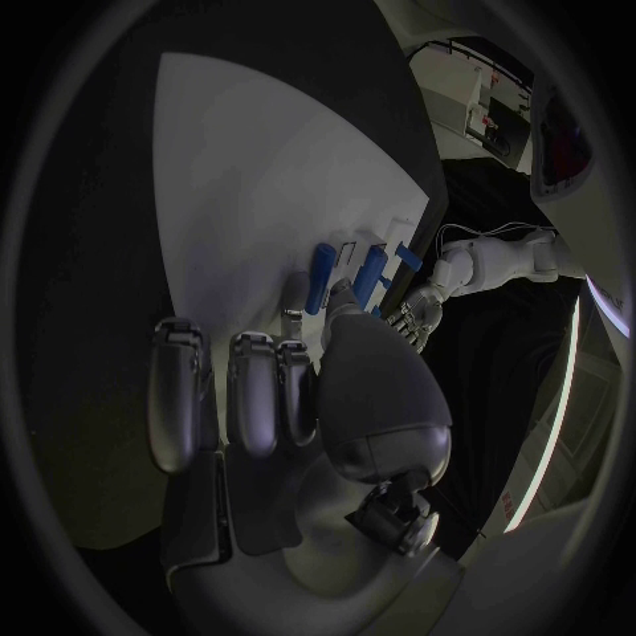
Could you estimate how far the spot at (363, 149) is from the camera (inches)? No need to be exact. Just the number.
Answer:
4
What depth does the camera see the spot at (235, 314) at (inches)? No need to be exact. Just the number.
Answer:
4
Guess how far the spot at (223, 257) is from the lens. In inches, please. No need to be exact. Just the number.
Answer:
3
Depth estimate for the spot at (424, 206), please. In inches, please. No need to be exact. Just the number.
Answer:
11
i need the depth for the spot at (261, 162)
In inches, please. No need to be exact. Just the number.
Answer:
3
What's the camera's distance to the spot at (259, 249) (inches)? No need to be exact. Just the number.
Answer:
4
